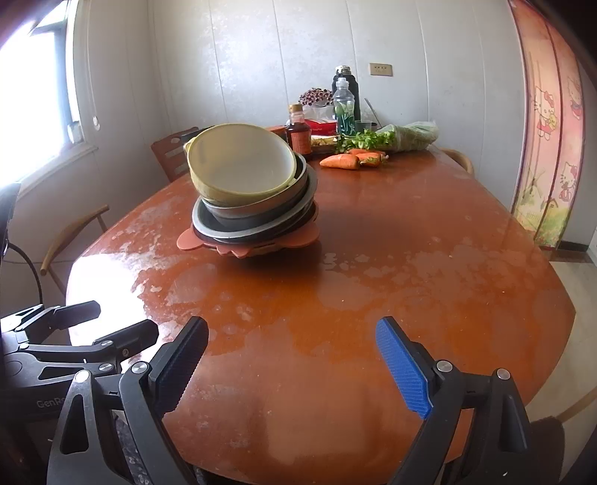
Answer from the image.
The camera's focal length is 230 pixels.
Is the spot at (x=237, y=440) more distant from the camera than 5 cm?
yes
Work out how far the spot at (x=458, y=174) is from the camera's viewpoint. I need it in cm.
42.2 cm
What depth would a depth sensor at the camera report for the spot at (x=119, y=370)? I need it in cm.
8.0 cm
